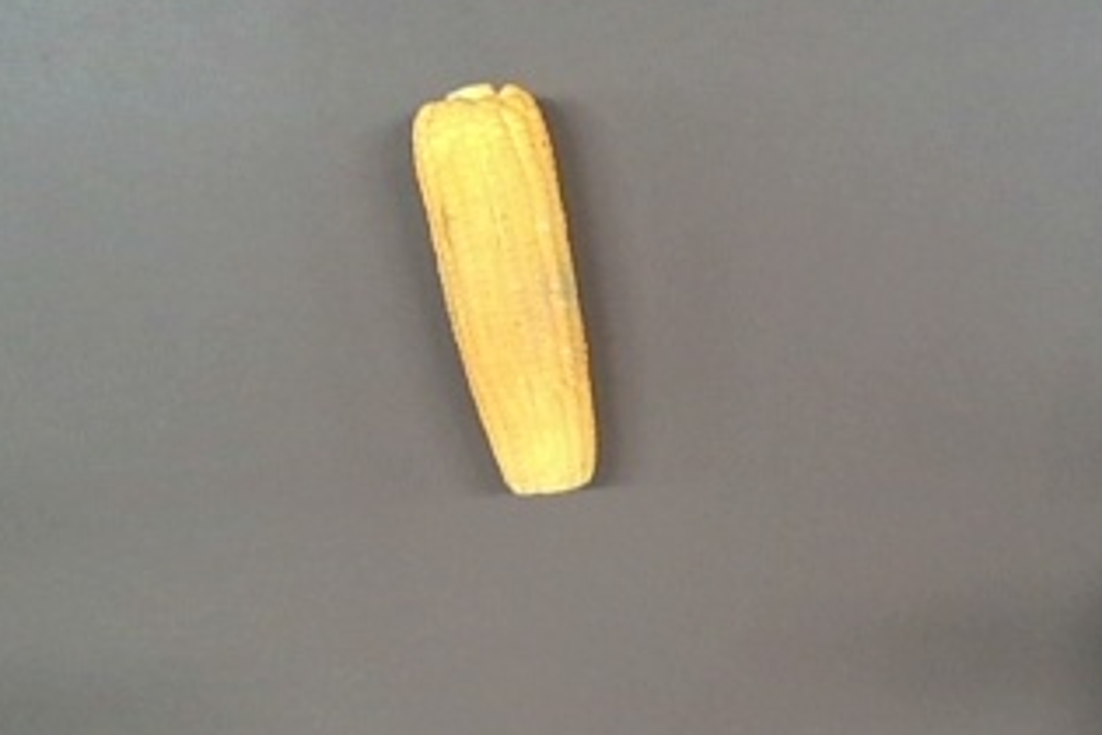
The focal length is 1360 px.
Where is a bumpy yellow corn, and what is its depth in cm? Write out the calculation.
Position in the image: (488, 180)
Edges: (470, 89), (547, 492)
Size in the image = √((547 - 470)² + (492 - 89)²) = 410 px
Real size ≈ 15.3 cm
Distance = focal length · real size / size in the image = 1360 · 15.3 / 410 = 50.8 cm
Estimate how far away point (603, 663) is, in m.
0.586
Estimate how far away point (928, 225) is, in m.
0.537
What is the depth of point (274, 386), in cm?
55.2
